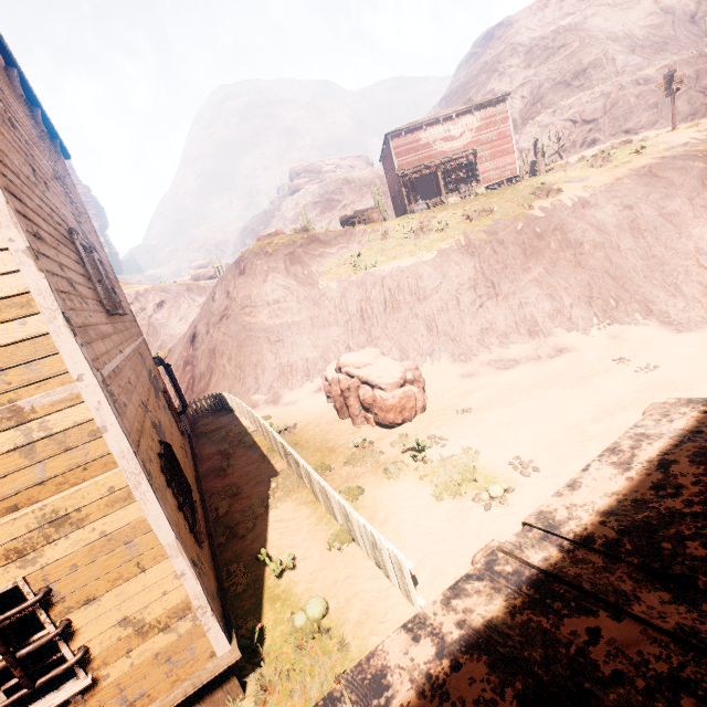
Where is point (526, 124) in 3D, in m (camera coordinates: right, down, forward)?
(23.29, -30.88, 47.62)

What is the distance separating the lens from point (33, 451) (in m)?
3.65

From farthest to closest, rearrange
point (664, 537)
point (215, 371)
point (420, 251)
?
point (215, 371)
point (420, 251)
point (664, 537)

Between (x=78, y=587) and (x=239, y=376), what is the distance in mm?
16776

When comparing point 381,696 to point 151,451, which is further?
point 151,451

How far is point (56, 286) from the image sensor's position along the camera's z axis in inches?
155

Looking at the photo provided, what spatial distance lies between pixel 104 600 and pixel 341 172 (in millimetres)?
76829

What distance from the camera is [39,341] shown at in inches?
141

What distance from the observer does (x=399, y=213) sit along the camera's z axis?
35.6 metres

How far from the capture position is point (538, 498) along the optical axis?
6.99 m

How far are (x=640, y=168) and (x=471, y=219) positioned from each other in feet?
26.1

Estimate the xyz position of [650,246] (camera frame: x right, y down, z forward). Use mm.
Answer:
(12055, -4333, 14367)

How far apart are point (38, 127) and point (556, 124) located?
164 feet

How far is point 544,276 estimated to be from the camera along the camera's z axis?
15.3 meters

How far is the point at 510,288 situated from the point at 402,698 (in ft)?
53.5

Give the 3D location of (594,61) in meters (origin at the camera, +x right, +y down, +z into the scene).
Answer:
(30.79, -37.27, 45.09)

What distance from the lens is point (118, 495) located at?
4.04 m

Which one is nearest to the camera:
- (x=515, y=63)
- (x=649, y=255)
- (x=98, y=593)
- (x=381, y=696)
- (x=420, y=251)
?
(x=381, y=696)

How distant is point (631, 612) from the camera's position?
53.1 inches

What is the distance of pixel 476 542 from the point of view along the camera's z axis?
21.1 feet

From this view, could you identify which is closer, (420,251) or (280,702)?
(280,702)

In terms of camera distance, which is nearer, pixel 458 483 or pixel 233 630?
pixel 233 630

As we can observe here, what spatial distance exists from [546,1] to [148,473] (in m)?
85.0
